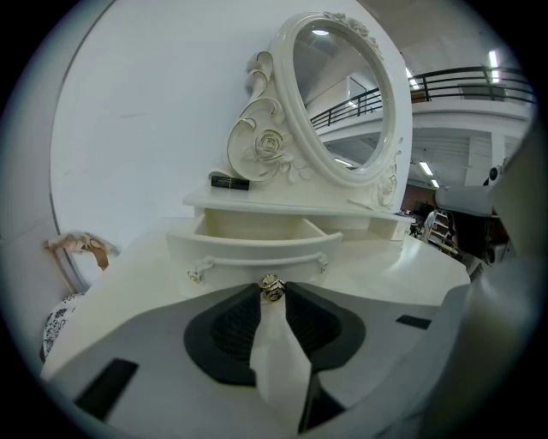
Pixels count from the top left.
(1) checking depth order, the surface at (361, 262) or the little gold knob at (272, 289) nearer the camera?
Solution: Closer: the little gold knob at (272, 289)
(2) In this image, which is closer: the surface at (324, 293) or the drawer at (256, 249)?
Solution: The surface at (324, 293), by the look of it.
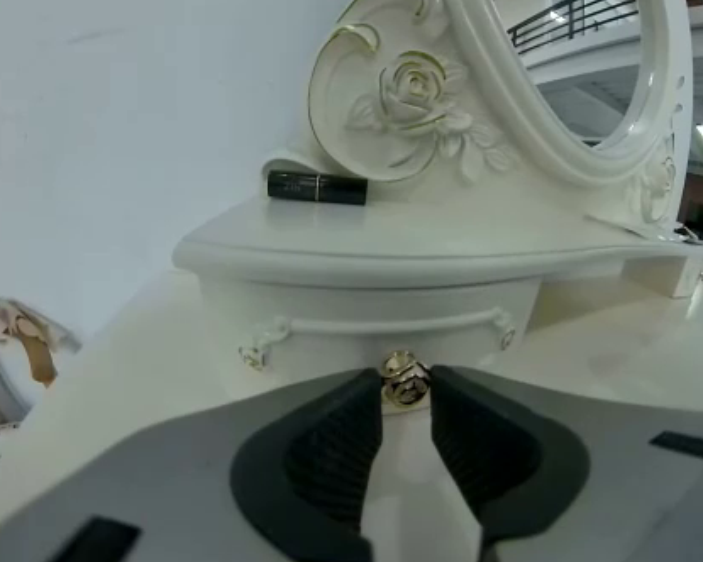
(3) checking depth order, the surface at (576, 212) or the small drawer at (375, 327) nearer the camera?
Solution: Closer: the small drawer at (375, 327)
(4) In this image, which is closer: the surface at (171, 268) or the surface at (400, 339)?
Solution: The surface at (400, 339), by the look of it.
